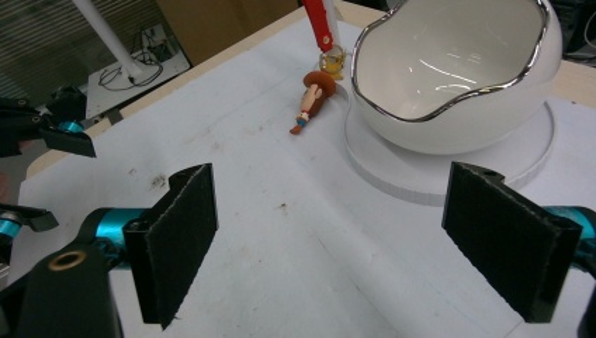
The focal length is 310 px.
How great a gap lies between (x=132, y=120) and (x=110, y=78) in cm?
189.2

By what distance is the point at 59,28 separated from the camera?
75.96 inches

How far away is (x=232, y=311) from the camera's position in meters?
0.216

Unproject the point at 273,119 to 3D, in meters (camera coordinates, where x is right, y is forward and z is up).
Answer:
(-0.028, 0.350, 0.057)

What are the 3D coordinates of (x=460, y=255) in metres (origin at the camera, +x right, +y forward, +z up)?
(0.106, 0.198, -0.057)

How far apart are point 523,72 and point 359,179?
13.4cm

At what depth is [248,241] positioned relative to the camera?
25.1 cm

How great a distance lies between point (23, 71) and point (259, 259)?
2.551 m

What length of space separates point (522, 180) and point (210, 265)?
24.1cm

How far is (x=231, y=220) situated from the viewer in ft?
0.887

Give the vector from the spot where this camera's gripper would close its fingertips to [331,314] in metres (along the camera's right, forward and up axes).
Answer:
(0.013, 0.084, -0.087)

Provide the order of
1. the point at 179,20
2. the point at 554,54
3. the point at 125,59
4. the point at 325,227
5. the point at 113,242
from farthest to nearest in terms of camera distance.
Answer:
the point at 125,59, the point at 179,20, the point at 325,227, the point at 554,54, the point at 113,242

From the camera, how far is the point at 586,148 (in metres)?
0.225

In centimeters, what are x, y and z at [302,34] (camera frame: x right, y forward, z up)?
(0.8, 47.1, 20.7)

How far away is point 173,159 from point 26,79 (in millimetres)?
2390

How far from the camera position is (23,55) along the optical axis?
1918 millimetres

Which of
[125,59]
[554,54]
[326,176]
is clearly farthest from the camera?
[125,59]

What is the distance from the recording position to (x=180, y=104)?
0.431 metres

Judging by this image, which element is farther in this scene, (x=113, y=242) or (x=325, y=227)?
(x=325, y=227)

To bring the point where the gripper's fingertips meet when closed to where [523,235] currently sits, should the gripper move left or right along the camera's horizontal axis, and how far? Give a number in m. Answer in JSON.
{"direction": "right", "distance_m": 0.044}

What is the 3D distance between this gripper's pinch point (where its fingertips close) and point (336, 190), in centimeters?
15.0

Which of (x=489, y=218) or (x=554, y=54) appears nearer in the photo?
(x=489, y=218)

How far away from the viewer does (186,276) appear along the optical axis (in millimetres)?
79

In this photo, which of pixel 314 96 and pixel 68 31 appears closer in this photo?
pixel 314 96

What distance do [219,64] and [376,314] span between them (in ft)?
1.506

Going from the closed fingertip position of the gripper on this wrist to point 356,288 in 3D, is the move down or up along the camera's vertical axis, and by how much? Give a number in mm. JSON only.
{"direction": "down", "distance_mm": 73}

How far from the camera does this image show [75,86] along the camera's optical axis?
2.116 m
